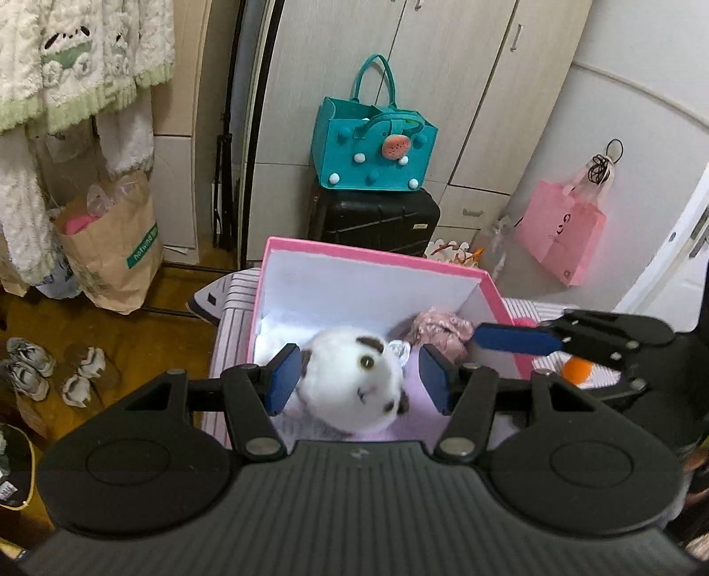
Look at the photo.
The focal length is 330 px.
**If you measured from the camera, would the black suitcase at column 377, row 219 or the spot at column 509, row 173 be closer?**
the black suitcase at column 377, row 219

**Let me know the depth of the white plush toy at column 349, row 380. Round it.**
~7 inches

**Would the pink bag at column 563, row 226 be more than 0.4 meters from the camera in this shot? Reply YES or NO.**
YES

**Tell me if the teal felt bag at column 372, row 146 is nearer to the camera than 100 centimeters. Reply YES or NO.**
YES

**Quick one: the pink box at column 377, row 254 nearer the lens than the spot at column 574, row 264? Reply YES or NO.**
YES

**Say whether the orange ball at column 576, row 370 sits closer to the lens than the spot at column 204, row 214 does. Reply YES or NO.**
YES

